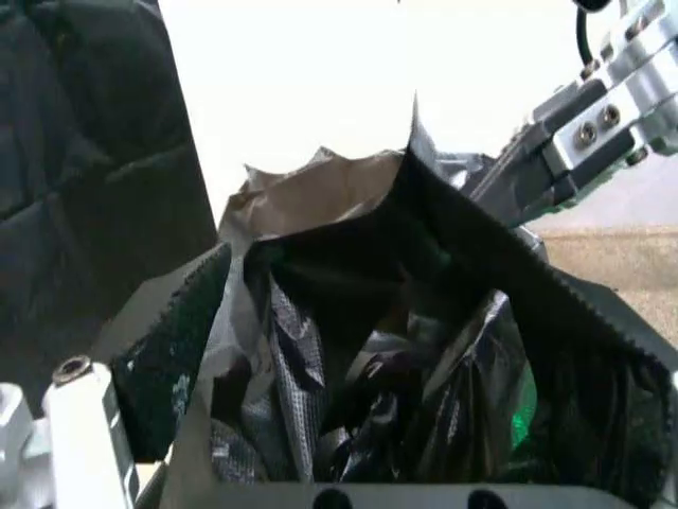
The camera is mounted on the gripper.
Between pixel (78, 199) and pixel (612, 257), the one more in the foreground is pixel (78, 199).
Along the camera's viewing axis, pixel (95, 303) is 346 mm out.
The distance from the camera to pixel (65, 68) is 311 mm.
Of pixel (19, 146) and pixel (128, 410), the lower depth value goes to pixel (128, 410).
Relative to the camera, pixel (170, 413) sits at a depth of 87 mm.
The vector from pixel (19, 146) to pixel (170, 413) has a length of 317 mm.
